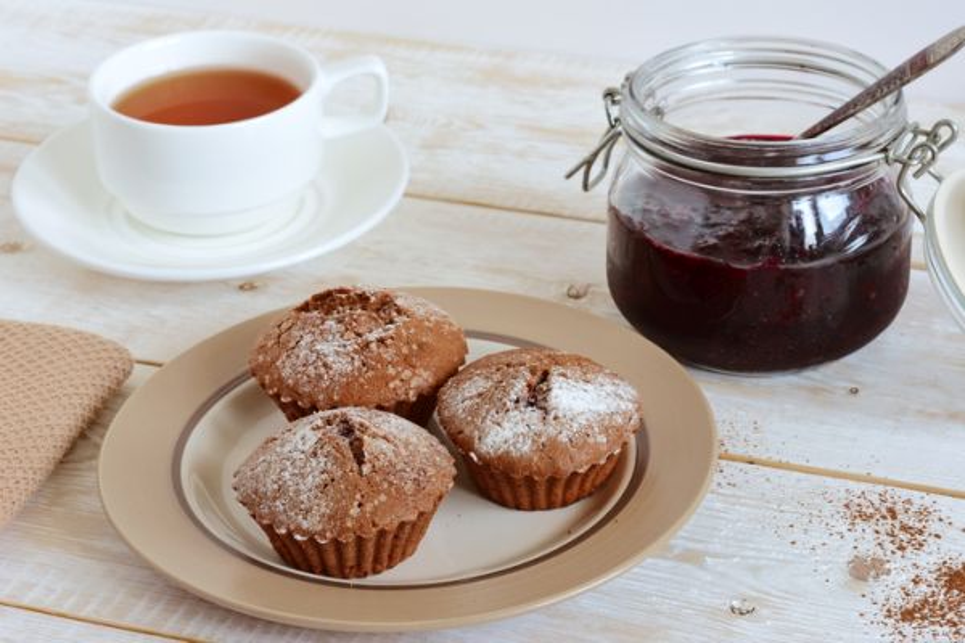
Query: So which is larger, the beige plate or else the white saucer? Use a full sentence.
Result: Between the beige plate and the white saucer, the physically larger object is the beige plate.
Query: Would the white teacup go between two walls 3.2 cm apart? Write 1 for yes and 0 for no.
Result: 0
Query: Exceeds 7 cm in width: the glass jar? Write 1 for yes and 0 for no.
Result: 1
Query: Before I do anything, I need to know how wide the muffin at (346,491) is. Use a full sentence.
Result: Edge to edge, the muffin at (346,491) spans 6.8 cm.
